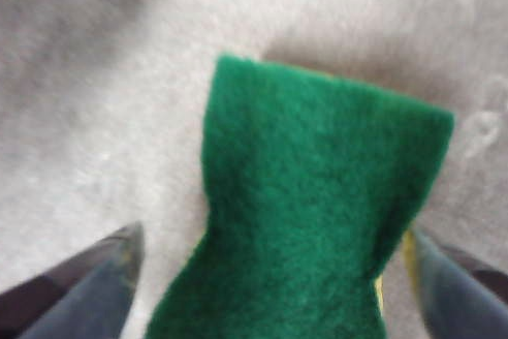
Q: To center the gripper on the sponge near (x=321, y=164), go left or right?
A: right
